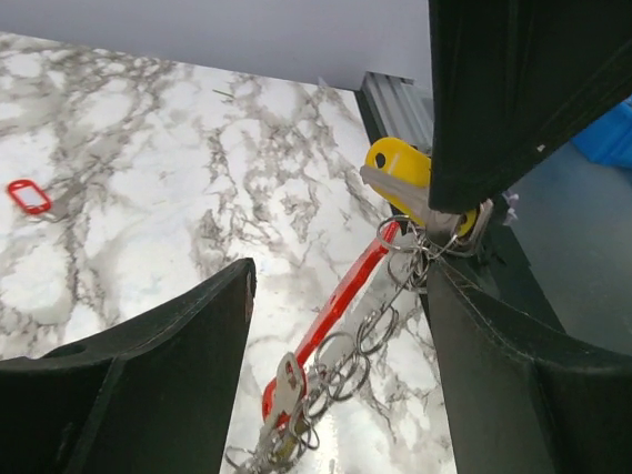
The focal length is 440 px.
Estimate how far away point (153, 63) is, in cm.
60.4
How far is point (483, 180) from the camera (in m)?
0.132
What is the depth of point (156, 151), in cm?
48.1
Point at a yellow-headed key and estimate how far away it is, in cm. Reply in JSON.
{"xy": [405, 170], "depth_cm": 15.6}
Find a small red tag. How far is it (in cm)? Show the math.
Pixel: (28, 195)
Edges: (19, 207), (39, 186)
Size in pixels = √((39 - 19)² + (207 - 186)²) = 29 px
Physical size ≈ 2.5 cm
Depth = focal length · physical size / size in pixels = 440 · 2.5 / 29 = 37.9 cm
